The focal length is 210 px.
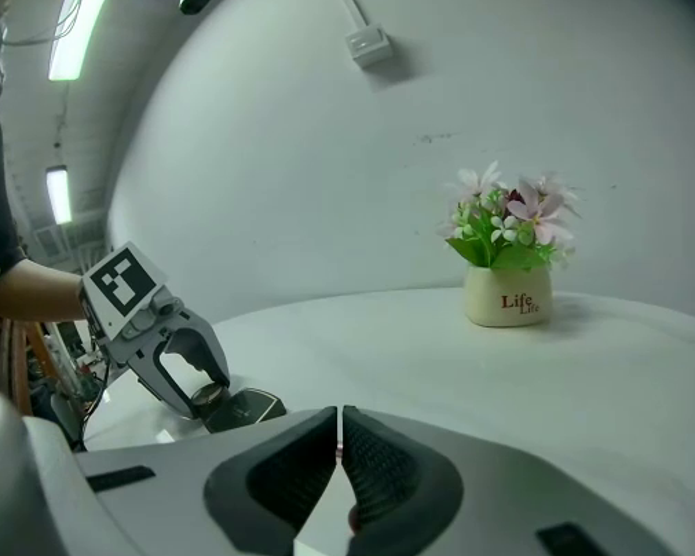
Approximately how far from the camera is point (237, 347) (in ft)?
1.23

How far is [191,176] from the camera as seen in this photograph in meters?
0.74

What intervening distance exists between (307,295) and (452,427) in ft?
1.76

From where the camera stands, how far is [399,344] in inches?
10.29

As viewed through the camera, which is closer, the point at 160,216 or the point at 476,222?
the point at 476,222

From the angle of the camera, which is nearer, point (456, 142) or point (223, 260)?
point (456, 142)

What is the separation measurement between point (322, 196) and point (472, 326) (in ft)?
1.45

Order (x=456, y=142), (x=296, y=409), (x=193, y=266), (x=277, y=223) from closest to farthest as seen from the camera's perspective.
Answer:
1. (x=296, y=409)
2. (x=456, y=142)
3. (x=277, y=223)
4. (x=193, y=266)

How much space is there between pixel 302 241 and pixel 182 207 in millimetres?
738

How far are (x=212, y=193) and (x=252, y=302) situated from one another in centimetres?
45.1

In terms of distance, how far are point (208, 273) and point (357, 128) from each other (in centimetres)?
83.4

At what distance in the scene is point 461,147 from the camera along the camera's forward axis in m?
0.36

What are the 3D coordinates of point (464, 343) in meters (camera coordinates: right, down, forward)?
(0.142, 0.076, 0.225)

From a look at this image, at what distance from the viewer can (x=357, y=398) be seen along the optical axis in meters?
0.18

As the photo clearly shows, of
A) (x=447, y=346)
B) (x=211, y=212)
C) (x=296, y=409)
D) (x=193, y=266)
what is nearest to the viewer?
(x=296, y=409)

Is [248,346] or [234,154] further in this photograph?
[234,154]

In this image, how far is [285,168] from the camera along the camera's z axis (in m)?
0.54

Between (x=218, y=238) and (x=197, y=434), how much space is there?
0.76 meters

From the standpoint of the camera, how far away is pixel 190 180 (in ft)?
2.45

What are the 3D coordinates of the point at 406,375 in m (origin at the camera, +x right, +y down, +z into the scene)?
(0.063, 0.101, 0.200)

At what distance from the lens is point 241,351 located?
1.163 ft

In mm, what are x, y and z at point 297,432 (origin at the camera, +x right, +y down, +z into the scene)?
(-21, 65, 73)

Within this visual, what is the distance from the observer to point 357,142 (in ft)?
1.46
